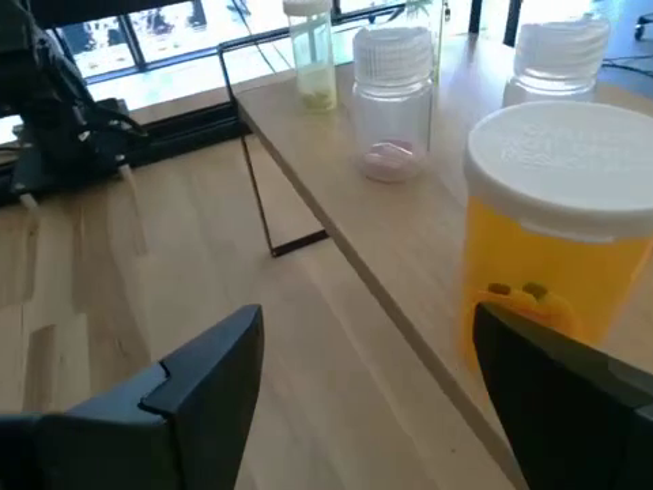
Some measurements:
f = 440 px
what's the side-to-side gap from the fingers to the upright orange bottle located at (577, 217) Right by 0.035 m
